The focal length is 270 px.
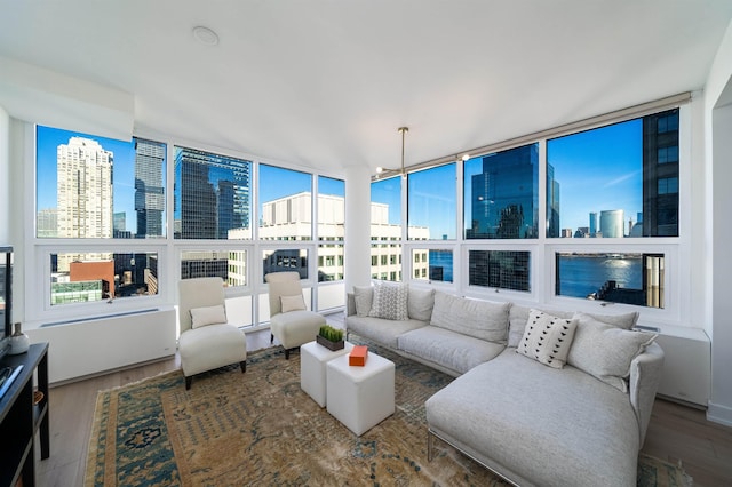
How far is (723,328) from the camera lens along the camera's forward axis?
2.20 metres

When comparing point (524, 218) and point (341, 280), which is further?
point (341, 280)

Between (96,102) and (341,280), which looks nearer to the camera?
(96,102)

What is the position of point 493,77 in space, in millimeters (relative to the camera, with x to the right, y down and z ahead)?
(1082, -1412, 2285)

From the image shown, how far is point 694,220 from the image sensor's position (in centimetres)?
255

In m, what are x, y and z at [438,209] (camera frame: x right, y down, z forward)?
(1.29, -0.60, 4.80)

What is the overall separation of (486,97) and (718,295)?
2559 millimetres

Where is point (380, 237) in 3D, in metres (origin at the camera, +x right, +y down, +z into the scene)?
(0.29, -0.13, 5.47)

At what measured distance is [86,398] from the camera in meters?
2.50

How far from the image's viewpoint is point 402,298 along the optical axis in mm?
3596

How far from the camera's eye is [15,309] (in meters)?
2.74

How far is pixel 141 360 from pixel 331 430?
2.55m

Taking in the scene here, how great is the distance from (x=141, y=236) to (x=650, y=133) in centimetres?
601

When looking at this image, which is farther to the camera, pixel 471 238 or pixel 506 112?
pixel 471 238

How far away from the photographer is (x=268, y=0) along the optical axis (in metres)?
1.57

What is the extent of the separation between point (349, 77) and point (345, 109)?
1.80ft

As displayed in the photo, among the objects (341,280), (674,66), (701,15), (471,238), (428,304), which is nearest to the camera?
(701,15)

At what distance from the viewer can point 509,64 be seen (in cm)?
212

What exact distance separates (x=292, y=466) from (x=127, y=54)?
316cm

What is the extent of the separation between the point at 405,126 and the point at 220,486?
3597mm

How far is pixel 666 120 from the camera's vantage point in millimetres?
2740

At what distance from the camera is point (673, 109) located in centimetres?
270

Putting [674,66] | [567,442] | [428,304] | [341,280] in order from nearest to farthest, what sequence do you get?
[567,442], [674,66], [428,304], [341,280]
